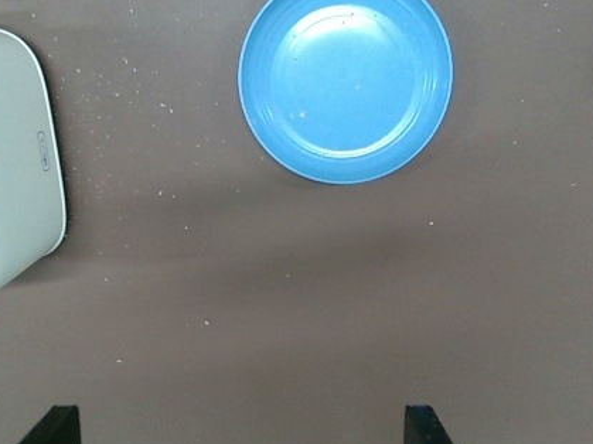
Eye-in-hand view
Prompt: From this vantage point, how far off is pixel (238,16)? Tell me briefly.
Response: 51.4 centimeters from the camera.

Prompt: Distance of pixel (238,16) relative to pixel (211,368)? Tell me briefly.
Response: Estimated: 38.3 centimeters.

Prompt: Could you tell me how far apart pixel (229,383) and pixel (488,183) really are? Answer in a sentence.
Response: I get 36.2 centimeters.

Prompt: What's the camera's distance to pixel (449,327)? Tell me briefly.
Response: Roughly 61.4 centimeters.

Prompt: dist pixel (136,204) to pixel (449,327)? Answer in a sentence.
Response: It comes to 36.5 centimeters.

